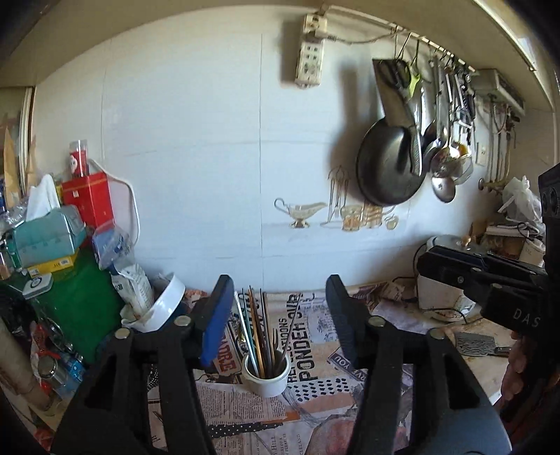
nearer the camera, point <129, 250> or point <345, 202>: point <129, 250>
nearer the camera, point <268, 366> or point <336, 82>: point <268, 366>
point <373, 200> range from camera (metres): 0.512
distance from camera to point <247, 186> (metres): 0.501
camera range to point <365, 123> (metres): 0.469
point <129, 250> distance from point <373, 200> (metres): 0.607
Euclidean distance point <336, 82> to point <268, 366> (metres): 0.649
